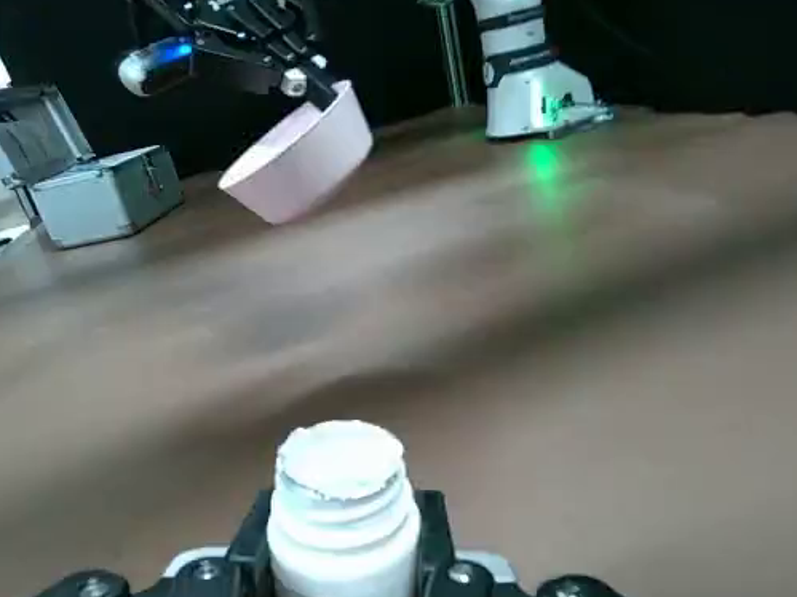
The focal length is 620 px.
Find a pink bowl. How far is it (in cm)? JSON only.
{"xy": [299, 163], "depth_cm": 44.1}
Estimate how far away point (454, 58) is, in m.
1.690
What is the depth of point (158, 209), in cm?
117.3
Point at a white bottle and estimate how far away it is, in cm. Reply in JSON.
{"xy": [342, 533], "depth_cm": 11.9}
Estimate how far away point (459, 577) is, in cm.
10.6
